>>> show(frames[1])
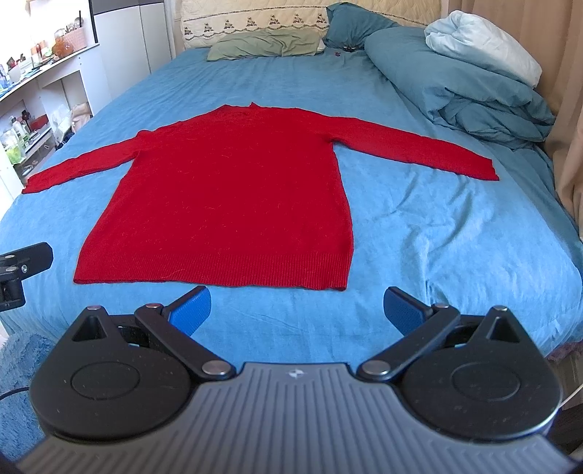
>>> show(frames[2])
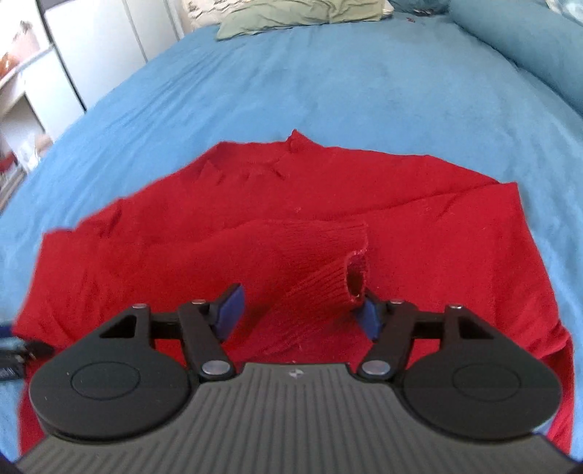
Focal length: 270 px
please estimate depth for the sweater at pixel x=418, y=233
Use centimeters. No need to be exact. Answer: 18 centimeters.
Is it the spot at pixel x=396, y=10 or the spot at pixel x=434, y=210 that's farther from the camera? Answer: Farther: the spot at pixel x=396, y=10
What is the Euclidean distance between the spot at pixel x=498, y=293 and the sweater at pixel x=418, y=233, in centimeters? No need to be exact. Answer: Roughly 8 centimeters in a straight line.
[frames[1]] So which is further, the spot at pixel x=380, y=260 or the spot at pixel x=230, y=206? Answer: The spot at pixel x=230, y=206.
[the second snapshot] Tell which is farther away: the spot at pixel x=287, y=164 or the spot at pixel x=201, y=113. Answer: The spot at pixel x=201, y=113, I'd say.
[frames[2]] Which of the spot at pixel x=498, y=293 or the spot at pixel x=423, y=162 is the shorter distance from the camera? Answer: The closer one is the spot at pixel x=498, y=293.
